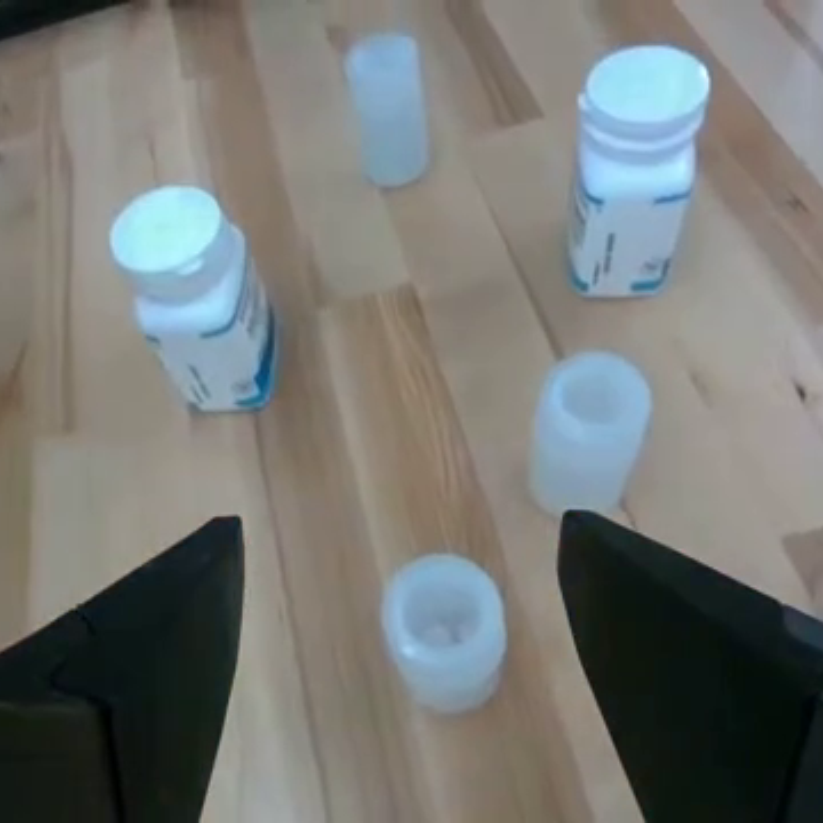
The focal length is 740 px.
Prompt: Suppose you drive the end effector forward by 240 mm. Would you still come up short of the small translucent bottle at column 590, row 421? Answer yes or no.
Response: No.

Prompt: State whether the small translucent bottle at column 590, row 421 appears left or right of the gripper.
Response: right

